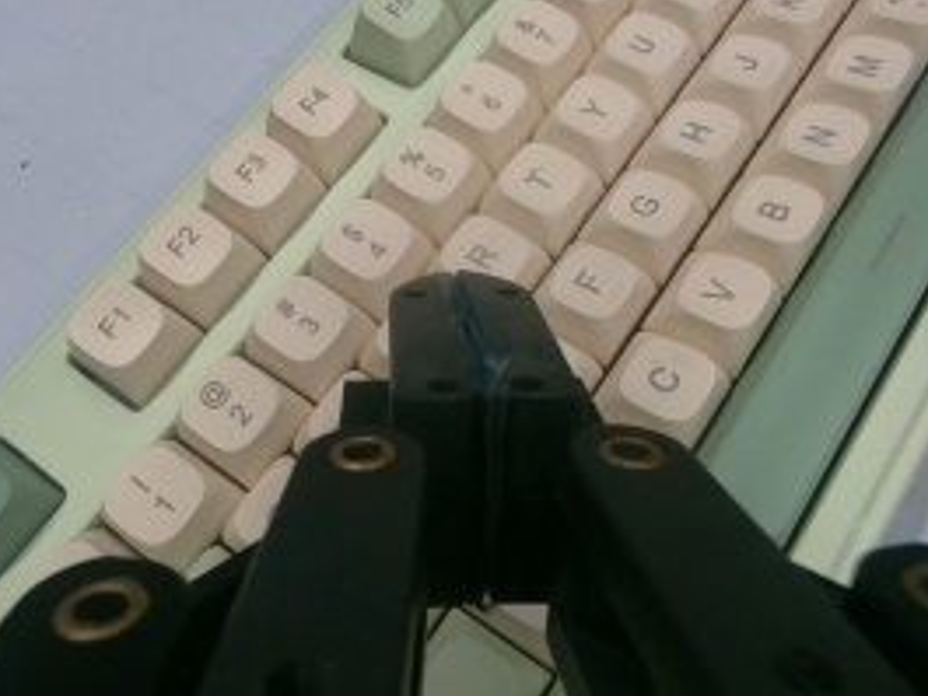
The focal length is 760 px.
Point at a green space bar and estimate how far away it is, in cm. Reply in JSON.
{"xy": [782, 428], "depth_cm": 11.7}
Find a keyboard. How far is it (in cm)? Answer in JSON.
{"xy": [744, 152], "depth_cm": 14.0}
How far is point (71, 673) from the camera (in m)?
0.056
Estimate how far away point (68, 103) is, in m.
0.217
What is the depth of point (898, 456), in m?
0.119
